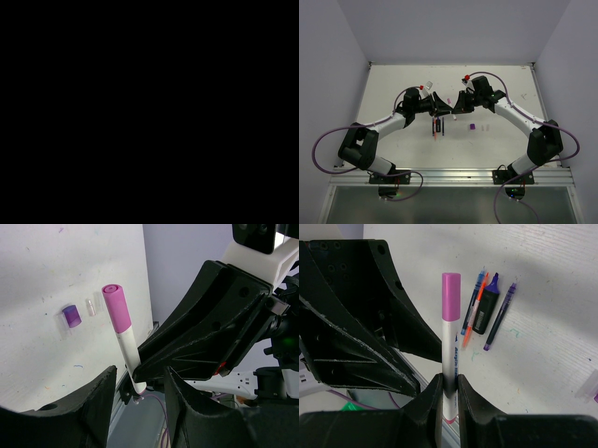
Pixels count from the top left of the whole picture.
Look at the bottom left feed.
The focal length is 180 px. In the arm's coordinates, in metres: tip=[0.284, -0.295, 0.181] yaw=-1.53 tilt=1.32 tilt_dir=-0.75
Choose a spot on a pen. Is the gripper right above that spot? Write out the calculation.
Pen: at (127, 345)
Going straight down, the gripper lands at: (141, 367)
Error right in the image ≈ -0.019 m
Error up in the image ≈ 0.020 m
Image right, in the arm's axes = (cos(yaw), sin(yaw)) = (cos(-1.53), sin(-1.53)) = (0.041, -0.999)
Image up, in the arm's axes = (-sin(yaw), cos(yaw)) = (0.999, 0.041)
Move = error right × image right + error up × image up = -0.019 × (0.041, -0.999) + 0.020 × (0.999, 0.041) = (0.019, 0.020) m
Target = tip + move = (0.284, -0.295) + (0.019, 0.020) = (0.303, -0.275) m
Length of the move = √(0.019² + 0.020²) = 0.028 m
Lined up (within 0.02 m)? 0.028 ≥ 0.02, so no
